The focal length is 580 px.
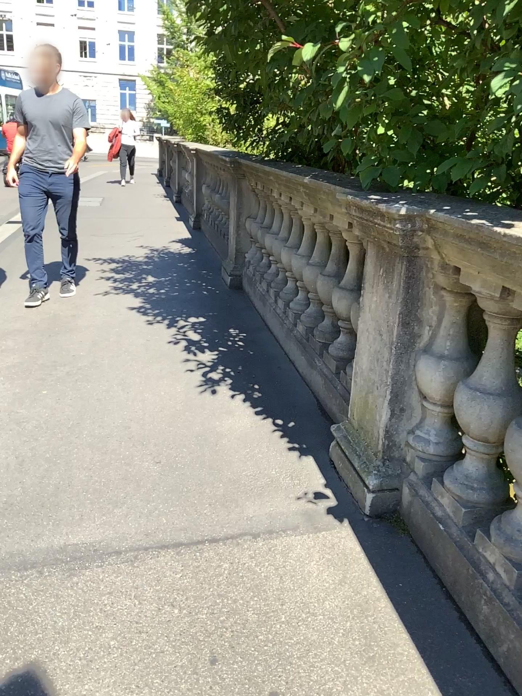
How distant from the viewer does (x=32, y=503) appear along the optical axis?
2.06 m

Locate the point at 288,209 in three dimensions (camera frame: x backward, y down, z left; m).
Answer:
(-3.58, -0.84, -0.16)

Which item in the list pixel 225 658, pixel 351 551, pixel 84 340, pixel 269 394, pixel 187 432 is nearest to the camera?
pixel 225 658

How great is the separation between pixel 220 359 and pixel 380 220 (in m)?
1.71

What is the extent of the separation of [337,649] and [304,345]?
5.94ft

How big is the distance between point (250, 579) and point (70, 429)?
120 centimetres

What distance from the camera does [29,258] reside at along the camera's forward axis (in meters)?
4.29

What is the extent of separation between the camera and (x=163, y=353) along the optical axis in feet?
11.3

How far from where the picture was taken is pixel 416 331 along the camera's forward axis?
6.17 ft

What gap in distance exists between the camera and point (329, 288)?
2910 millimetres

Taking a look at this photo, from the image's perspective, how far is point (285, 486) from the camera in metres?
2.19

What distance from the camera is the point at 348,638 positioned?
1540 mm

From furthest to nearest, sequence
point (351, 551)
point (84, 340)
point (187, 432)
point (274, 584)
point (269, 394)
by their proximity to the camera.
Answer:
point (84, 340) → point (269, 394) → point (187, 432) → point (351, 551) → point (274, 584)

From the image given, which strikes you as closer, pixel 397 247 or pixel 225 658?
pixel 225 658

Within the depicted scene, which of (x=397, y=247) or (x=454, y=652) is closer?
(x=454, y=652)

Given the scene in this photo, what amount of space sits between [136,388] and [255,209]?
2008 millimetres

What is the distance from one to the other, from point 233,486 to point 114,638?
0.75m

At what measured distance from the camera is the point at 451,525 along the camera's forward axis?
1.69 meters

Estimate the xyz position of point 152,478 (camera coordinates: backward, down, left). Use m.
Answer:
(-2.22, 0.51, 0.42)

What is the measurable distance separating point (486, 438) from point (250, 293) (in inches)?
124

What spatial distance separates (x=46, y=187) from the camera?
13.6 feet

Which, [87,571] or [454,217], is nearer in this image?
[454,217]

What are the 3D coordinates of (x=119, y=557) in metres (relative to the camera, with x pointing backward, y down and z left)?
(-1.82, 0.66, 0.45)
